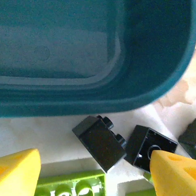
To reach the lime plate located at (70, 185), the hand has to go left.
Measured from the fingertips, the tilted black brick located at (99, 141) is 0.013 m away.
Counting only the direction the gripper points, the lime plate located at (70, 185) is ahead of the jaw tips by 0.009 m.
